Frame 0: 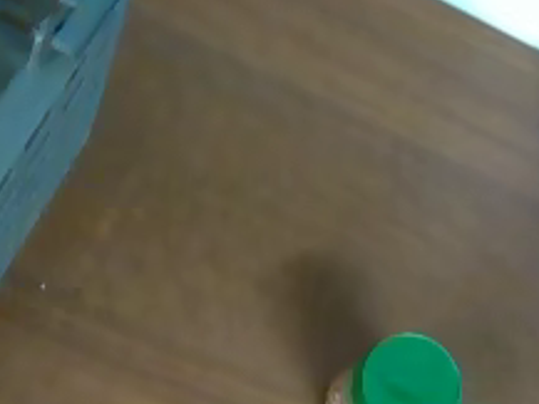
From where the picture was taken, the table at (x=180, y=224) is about 59.4 cm away.
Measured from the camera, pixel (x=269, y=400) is 55.3 cm away.
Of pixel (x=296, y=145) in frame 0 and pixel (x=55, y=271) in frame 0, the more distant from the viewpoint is pixel (x=296, y=145) in frame 0.
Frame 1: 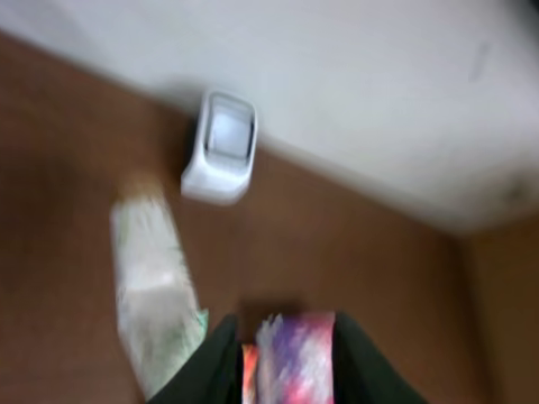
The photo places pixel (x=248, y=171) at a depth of 53.5 cm.
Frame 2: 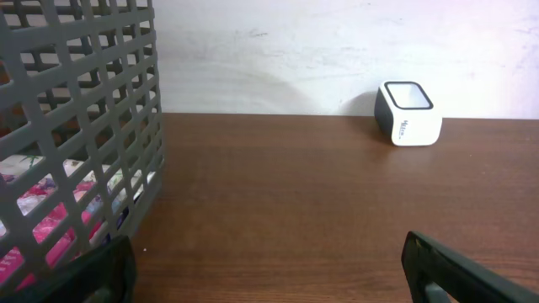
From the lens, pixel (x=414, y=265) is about 8.6 cm away.
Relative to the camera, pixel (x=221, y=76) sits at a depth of 59.5 cm.
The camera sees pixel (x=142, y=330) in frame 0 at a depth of 55.5 cm.
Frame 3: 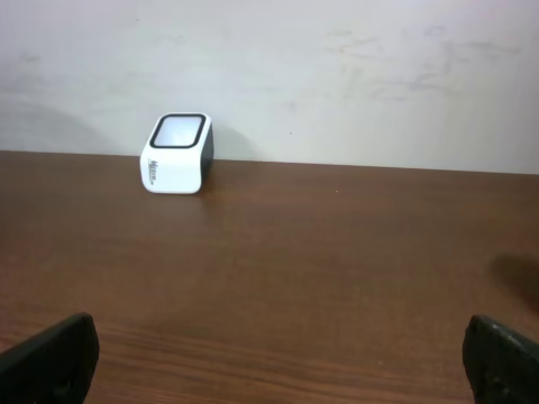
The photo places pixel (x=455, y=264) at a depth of 39.0 cm.
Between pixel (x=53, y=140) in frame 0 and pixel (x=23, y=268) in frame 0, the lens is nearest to pixel (x=53, y=140) in frame 0.
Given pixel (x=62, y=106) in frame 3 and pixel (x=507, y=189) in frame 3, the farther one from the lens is pixel (x=62, y=106) in frame 3.
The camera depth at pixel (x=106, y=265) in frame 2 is 8.1 cm.
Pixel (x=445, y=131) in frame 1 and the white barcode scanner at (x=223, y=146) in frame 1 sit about 40.3 cm from each other.
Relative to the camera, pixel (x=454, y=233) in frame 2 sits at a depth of 32.9 cm.
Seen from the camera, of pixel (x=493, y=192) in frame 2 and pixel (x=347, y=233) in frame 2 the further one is pixel (x=493, y=192) in frame 2.
